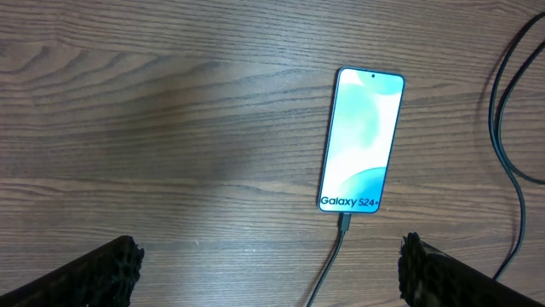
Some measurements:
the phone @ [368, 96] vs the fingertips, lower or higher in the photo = Higher
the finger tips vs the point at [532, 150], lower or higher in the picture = Lower
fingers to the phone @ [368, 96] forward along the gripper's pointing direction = 21.6 centimetres
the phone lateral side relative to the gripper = Right
